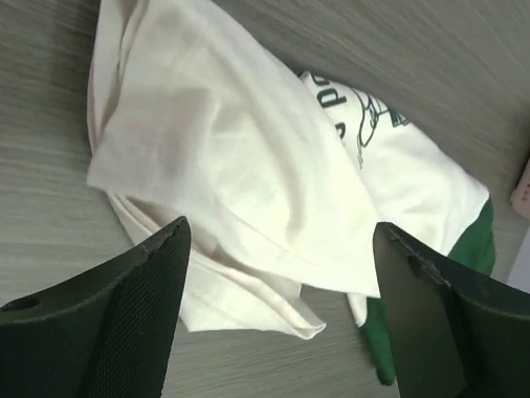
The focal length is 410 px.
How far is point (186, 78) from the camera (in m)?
0.20
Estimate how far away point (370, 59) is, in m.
0.32
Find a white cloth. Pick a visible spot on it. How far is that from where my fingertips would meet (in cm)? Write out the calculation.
Where the fingertips would meet: at (285, 227), depth ≈ 14.9 cm
White cloth: at (207, 133), depth ≈ 20.7 cm
Forward = object depth − fingertip depth = 20.7 − 14.9 = 5.8 cm
Right of the fingertips ≈ -4.0 cm
Down from the fingertips ≈ -4.0 cm
Total distance = √(forward² + right² + down²) = √(5.8² + (-4.0)² + (-4.0)²) = 8.1 cm
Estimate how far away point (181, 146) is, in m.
0.20
